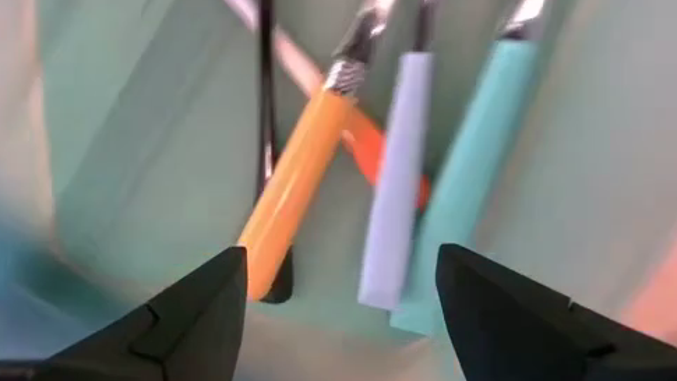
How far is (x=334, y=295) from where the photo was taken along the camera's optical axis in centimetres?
19.0

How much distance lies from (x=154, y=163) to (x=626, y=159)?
6.41 inches

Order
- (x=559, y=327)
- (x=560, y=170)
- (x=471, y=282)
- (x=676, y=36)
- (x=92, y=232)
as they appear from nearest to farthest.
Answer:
(x=559, y=327), (x=471, y=282), (x=676, y=36), (x=560, y=170), (x=92, y=232)

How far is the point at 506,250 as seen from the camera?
6.79 inches

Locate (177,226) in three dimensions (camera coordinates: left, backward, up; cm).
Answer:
(6.5, -17.9, -1.5)

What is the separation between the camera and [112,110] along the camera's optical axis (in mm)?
157

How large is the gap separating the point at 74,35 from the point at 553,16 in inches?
5.92

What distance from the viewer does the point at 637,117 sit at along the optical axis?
0.146 meters

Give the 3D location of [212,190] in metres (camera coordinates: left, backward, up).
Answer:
(0.048, -0.170, 0.000)

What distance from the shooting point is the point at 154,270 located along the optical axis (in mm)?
191

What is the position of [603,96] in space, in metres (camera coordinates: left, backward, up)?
(-0.080, -0.143, 0.029)

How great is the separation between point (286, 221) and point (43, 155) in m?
0.102

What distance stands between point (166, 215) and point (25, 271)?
8.1cm

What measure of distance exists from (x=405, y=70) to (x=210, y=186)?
0.084 metres

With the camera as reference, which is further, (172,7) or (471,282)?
(172,7)

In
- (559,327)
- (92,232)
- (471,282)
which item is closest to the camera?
(559,327)

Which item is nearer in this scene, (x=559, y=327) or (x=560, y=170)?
(x=559, y=327)

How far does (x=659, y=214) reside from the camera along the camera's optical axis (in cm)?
16.1

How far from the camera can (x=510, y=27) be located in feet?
0.437

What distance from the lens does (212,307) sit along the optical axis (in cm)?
7.6

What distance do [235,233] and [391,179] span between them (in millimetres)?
71

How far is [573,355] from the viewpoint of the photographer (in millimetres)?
63

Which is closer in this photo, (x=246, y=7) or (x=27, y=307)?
(x=246, y=7)
